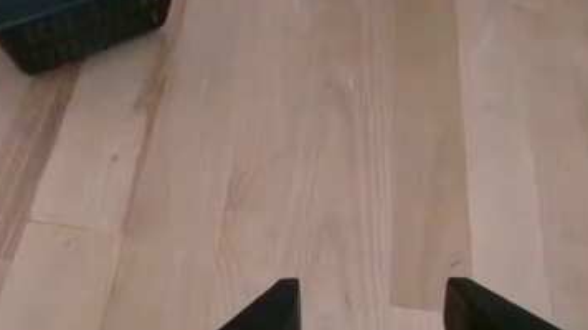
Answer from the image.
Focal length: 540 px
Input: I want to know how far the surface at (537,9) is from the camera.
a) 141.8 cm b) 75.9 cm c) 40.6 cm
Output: c
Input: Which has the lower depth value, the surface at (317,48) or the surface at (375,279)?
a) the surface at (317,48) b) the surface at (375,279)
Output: b
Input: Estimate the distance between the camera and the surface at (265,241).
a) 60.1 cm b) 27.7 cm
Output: b
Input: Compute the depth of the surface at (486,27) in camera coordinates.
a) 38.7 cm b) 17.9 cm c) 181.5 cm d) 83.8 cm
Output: a
